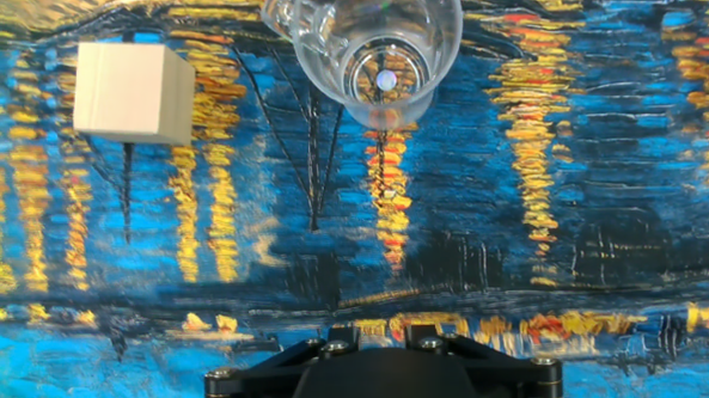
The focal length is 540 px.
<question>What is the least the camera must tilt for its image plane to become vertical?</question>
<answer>84 degrees</answer>
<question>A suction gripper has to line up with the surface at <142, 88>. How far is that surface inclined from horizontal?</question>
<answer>3 degrees</answer>
